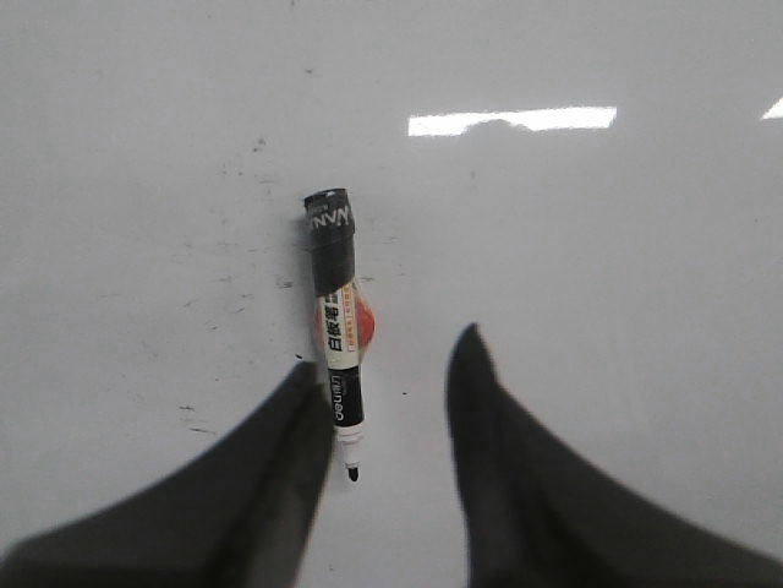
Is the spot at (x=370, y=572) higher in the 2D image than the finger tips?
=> no
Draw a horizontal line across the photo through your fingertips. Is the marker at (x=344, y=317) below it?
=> no
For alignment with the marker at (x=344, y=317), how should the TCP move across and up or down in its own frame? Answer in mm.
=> left: 19, then down: 44
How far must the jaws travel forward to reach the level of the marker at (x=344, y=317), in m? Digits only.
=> 0.150
